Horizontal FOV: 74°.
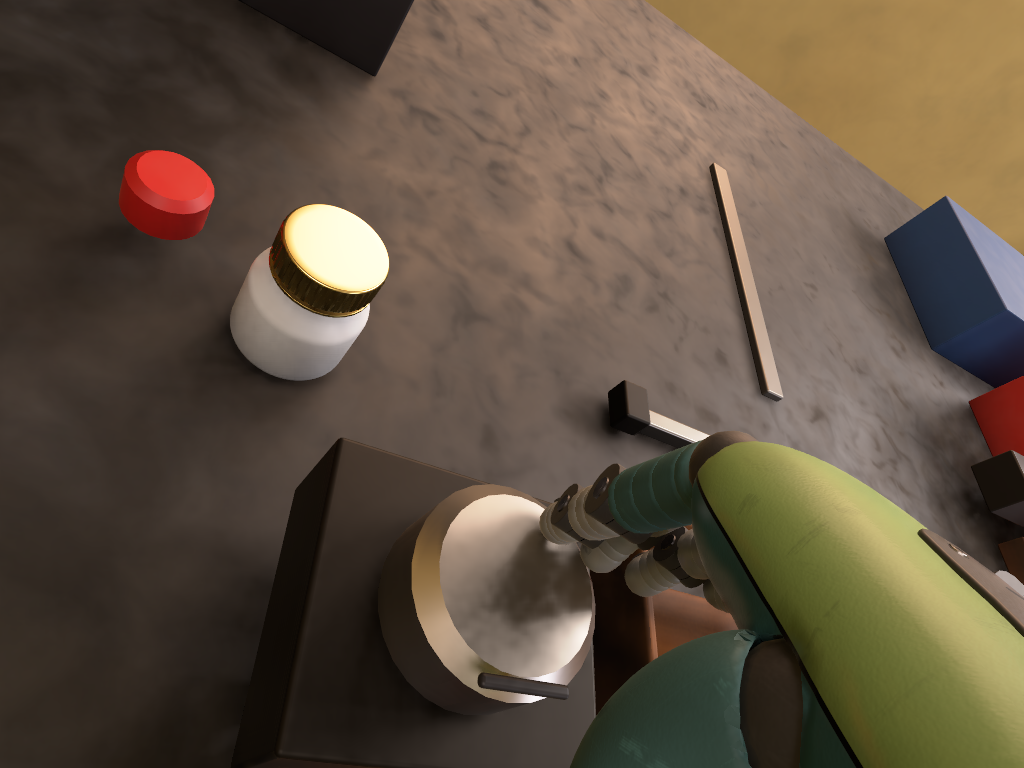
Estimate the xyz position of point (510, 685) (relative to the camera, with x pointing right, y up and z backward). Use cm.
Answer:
(0.0, -8.2, -18.6)

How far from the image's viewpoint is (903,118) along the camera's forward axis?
2.07 metres

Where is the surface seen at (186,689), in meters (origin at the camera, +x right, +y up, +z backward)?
(-0.115, -0.108, -0.241)

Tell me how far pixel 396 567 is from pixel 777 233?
668mm

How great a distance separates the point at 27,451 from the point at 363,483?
12.8 cm

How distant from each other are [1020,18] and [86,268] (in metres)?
2.36

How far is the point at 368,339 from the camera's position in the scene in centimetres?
36.3

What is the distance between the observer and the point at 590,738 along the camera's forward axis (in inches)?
4.05

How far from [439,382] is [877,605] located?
1.003 feet

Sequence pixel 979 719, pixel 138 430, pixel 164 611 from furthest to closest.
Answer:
pixel 138 430, pixel 164 611, pixel 979 719

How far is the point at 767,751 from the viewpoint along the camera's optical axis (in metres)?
0.08

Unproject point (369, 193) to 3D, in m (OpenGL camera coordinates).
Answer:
(-0.088, 0.117, -0.420)

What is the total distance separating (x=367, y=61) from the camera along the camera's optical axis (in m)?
0.47

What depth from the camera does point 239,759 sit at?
0.21 meters

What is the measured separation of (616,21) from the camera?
79.7 centimetres

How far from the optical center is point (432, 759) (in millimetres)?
202

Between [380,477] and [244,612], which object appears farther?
[244,612]

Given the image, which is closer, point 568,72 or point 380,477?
point 380,477

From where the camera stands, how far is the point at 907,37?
187.3 cm

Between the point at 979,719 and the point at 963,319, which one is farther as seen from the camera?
the point at 963,319

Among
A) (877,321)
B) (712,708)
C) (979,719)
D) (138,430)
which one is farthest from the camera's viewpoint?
(877,321)

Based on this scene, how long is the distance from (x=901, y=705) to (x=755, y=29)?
7.047 feet
